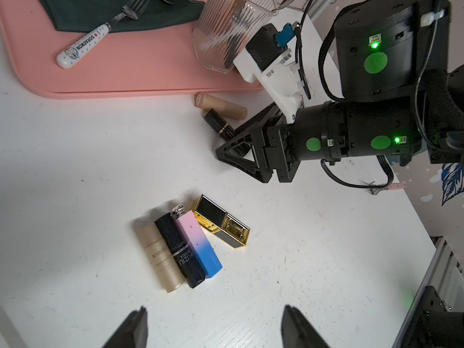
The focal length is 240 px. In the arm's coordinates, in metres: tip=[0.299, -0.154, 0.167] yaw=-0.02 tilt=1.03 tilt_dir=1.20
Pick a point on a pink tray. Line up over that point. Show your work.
Pink tray: at (146, 63)
Going straight down, the gripper lands at: (131, 314)
Offset right in the image ≈ -0.027 m, ignoring height (the point only appears right of the landing spot because of the viewpoint)
Offset up in the image ≈ 0.285 m
Image right, in the arm's axes = (cos(yaw), sin(yaw)) = (cos(-0.02), sin(-0.02)) = (1.000, -0.020)
Image up, in the arm's axes = (-sin(yaw), cos(yaw)) = (0.020, 1.000)
Move = offset right · image right + offset up · image up = -0.027 · (1.000, -0.020) + 0.285 · (0.020, 1.000) = (-0.021, 0.286) m
Goal = tip + move = (0.299, -0.154) + (-0.021, 0.286) = (0.278, 0.132) m
Distance to move = √((-0.021)² + 0.286²) = 0.287 m
Lined up before the move (within 0.02 m)? 0.287 ≥ 0.02, so no
